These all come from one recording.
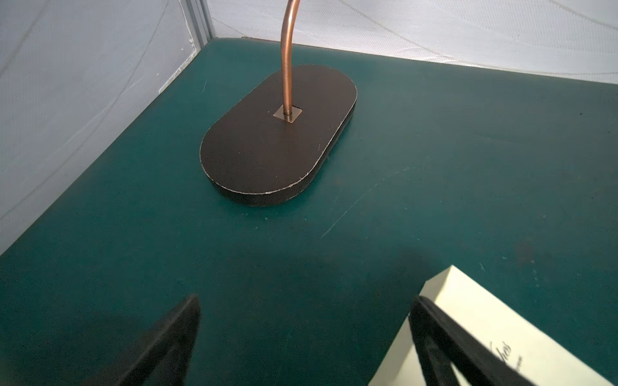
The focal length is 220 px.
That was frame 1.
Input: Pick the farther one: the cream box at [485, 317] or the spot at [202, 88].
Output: the spot at [202, 88]
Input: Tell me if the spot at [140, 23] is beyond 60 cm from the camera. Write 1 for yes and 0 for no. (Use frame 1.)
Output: 0
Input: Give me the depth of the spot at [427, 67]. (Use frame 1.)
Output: 33.2 cm
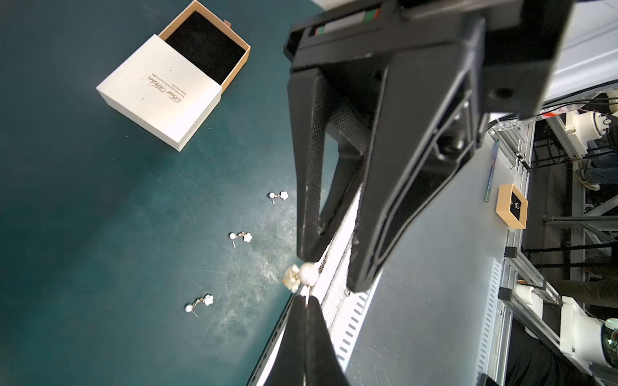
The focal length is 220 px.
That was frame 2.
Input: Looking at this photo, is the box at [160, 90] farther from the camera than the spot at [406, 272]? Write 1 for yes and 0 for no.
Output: 0
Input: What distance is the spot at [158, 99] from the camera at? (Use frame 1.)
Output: 28.4 cm
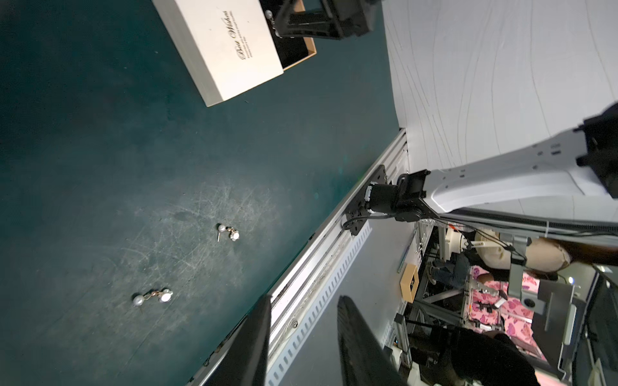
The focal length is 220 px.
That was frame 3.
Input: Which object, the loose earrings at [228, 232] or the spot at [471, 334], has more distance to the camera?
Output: the spot at [471, 334]
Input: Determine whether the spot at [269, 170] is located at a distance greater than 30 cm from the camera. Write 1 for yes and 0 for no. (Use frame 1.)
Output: 0
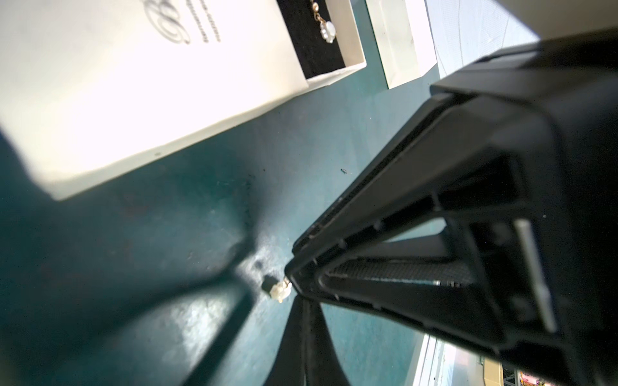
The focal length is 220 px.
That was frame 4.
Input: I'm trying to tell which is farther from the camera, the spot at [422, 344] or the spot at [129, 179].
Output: the spot at [422, 344]
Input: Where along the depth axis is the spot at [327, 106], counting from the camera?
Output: 15.5 cm
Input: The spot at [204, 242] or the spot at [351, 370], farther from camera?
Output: the spot at [351, 370]
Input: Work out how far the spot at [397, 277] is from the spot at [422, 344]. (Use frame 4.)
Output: 25.6 cm
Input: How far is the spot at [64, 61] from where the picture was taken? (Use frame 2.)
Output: 24.6 cm
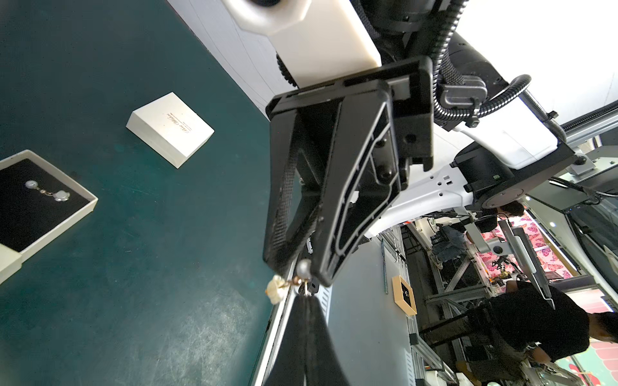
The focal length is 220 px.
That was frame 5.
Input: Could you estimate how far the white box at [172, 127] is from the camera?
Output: 34.8 cm
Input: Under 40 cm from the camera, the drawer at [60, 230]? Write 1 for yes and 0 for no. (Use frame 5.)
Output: 1
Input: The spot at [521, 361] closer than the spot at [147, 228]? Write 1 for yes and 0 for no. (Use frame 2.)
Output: 0
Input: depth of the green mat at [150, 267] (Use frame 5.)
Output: 27.3 cm
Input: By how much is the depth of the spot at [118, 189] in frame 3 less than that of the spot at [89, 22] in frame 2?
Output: 8.1 cm
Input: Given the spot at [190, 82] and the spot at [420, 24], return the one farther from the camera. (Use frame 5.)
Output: the spot at [190, 82]
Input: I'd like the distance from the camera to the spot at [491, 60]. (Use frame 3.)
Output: 49.7 cm
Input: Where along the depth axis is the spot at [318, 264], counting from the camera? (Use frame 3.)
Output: 39.2 cm
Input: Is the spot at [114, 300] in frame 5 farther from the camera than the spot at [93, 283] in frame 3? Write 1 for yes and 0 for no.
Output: 1
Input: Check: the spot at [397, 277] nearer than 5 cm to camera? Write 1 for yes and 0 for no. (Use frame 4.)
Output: 0
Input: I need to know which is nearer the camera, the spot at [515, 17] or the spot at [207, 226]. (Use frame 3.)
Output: the spot at [207, 226]
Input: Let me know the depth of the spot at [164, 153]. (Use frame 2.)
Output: 27.6 cm
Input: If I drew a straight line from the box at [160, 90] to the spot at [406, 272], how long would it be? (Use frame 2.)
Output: 48.2 cm
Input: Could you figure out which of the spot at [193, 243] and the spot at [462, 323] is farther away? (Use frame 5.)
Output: the spot at [462, 323]
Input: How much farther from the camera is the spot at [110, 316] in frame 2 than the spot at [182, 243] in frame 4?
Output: 15.2 cm
